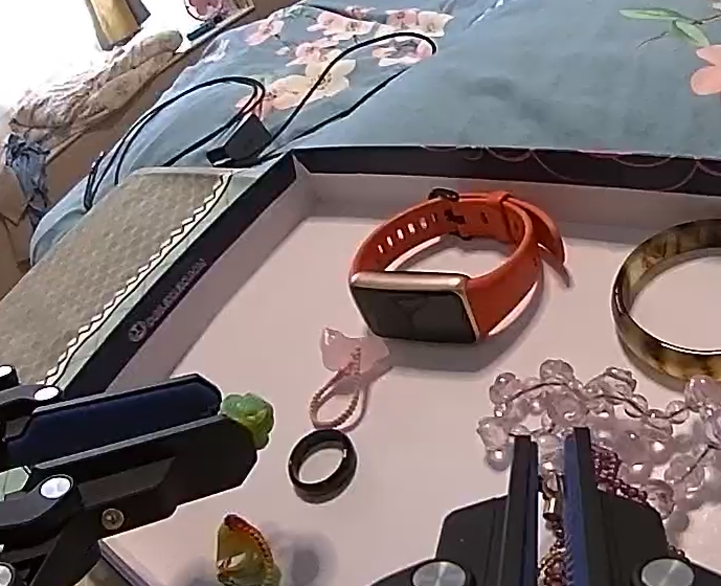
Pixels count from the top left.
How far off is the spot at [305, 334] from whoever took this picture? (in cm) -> It's roughly 24.3 cm from the lens.
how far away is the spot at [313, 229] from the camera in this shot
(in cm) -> Somewhere near 29.8 cm.
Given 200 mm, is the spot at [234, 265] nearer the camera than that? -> no
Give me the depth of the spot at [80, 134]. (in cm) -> The camera is 198.3 cm from the spot at [80, 134].
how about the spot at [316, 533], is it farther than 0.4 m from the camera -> no
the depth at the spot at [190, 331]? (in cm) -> 27.2 cm, roughly.
